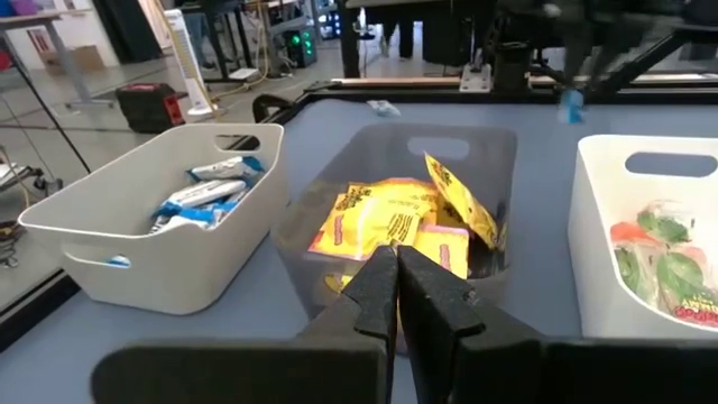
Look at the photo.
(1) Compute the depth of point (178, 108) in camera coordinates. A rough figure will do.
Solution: 120 in
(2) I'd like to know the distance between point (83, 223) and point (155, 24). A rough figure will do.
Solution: 222 in
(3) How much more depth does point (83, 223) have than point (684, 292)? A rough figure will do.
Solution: 4 in
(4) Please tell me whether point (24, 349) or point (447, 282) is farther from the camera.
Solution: Point (24, 349)
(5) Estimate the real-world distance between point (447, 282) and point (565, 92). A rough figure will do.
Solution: 14 in
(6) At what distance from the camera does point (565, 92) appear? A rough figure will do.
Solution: 14 in
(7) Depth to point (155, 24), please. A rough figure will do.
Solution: 187 in
